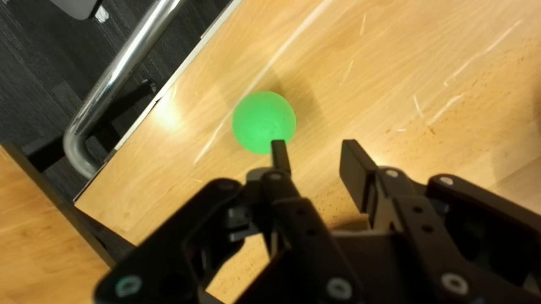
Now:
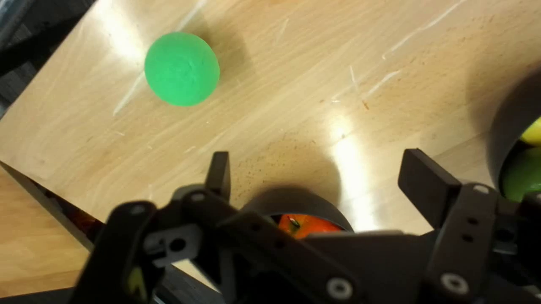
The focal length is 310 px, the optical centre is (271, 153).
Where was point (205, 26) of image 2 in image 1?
[276, 78]
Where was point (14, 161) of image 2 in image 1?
[102, 216]
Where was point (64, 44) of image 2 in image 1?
[156, 105]
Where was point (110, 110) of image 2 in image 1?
[191, 160]
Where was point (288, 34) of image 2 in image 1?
[353, 74]
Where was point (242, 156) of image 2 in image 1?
[312, 192]
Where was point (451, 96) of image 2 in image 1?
[518, 112]
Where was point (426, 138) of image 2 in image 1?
[498, 157]
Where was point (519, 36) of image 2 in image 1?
out of view
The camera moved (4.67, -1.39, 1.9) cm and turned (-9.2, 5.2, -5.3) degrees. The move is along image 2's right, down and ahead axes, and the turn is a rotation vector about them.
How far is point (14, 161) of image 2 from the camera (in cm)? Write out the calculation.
Same point in image 1: (102, 216)
Lens distortion: small
Without the rotation = (102, 216) rotated by (9.2, -5.2, 5.3) degrees = (64, 150)
Parallax in x = 64 - 14 = 50 px
Pixels from centre = 64 - 271 = -207 px
Depth = (focal length * move right - pixels from centre * move ahead) / parallax = (310 * 4.67 - (-207) * 1.9) / 50 = (1447.7 - (-393.3)) / 50 = 1841 / 50 = 36.8 cm
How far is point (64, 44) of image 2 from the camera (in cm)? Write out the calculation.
Same point in image 1: (156, 105)
Lens distortion: small
Without the rotation = (156, 105) rotated by (9.2, -5.2, 5.3) degrees = (125, 36)
Parallax in x = 125 - 64 = 61 px
Pixels from centre = 125 - 271 = -146 px
Depth = (focal length * move right - pixels from centre * move ahead) / parallax = (310 * 4.67 - (-146) * 1.9) / 61 = (1447.7 - (-277.4)) / 61 = 1725.1 / 61 = 28.3 cm
